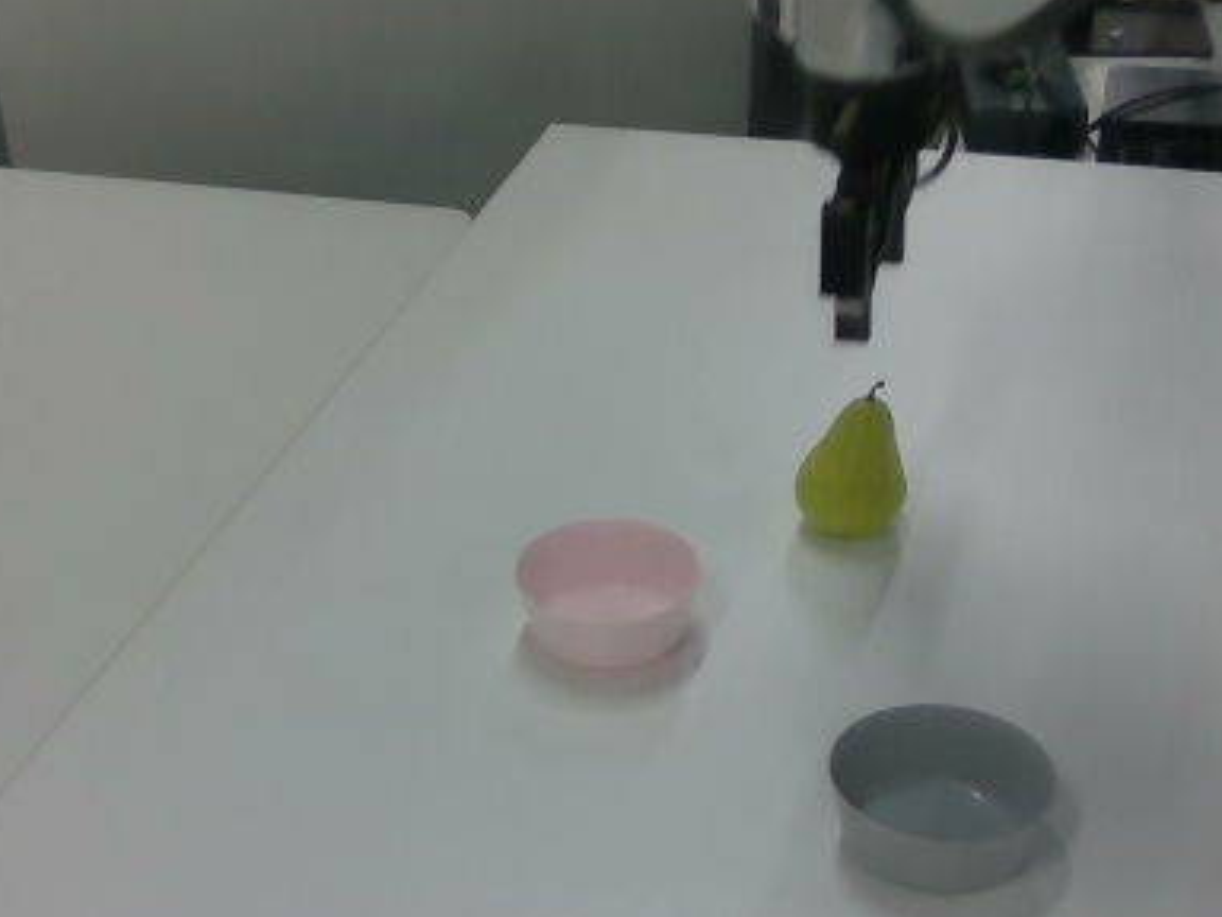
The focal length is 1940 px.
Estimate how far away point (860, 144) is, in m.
1.11
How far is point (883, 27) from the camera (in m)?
1.05
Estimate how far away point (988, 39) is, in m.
0.94
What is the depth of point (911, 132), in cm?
110.6
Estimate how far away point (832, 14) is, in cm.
105.8
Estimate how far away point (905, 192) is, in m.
1.19
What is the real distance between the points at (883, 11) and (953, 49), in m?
0.10
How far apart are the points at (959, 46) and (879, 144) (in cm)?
15.2
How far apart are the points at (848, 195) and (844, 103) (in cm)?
5.4
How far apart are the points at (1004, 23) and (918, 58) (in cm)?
13.1
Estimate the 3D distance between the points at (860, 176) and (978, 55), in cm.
15.9
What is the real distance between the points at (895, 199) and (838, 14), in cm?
12.8
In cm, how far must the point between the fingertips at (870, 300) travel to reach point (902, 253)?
4.6
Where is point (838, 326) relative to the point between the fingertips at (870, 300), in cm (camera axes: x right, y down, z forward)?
-2.8, 2.2, -3.6
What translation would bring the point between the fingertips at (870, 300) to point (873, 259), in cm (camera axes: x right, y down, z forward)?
-1.4, -1.1, -7.2
